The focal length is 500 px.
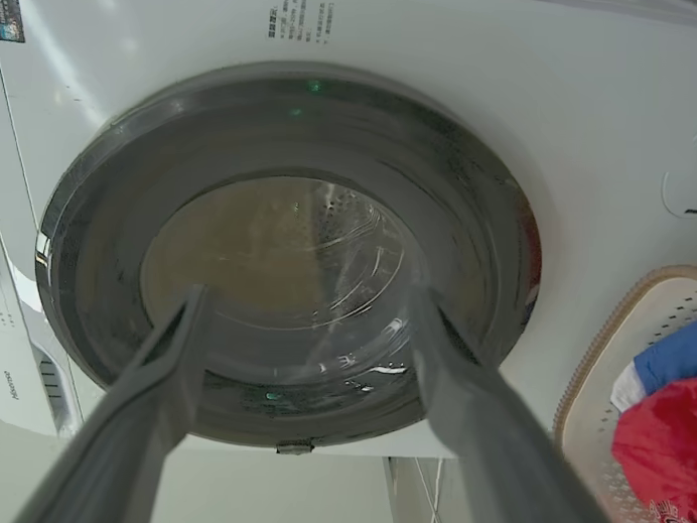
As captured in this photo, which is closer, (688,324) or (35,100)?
(35,100)

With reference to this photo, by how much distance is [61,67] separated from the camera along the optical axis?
1.201 feet

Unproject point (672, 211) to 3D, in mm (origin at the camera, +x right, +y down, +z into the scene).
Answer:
(319, -50, 518)

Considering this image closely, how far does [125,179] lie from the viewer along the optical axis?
0.385 metres

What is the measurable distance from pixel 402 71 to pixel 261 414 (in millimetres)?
438

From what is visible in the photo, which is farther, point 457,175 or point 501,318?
point 501,318

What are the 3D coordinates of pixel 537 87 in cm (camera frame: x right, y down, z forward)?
(15.3, -14.2, 42.3)

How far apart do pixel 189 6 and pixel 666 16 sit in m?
0.367

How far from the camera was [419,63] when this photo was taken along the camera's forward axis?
0.397m

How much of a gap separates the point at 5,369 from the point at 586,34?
0.719 metres

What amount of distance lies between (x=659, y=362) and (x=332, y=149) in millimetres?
385

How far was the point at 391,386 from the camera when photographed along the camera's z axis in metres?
0.612

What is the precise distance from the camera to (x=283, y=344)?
63.3cm

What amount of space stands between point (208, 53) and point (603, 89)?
32.2 centimetres

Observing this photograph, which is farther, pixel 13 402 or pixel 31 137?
pixel 13 402

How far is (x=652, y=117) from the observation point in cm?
45.4

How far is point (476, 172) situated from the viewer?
1.356 feet

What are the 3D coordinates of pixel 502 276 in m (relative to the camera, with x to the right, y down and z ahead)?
(0.144, 0.014, 0.487)

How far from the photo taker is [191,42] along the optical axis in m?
0.366

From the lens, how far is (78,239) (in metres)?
0.418

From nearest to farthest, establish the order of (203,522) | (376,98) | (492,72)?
(376,98), (492,72), (203,522)

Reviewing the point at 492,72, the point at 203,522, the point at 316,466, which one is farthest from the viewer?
the point at 316,466

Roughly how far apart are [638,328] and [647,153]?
0.177m
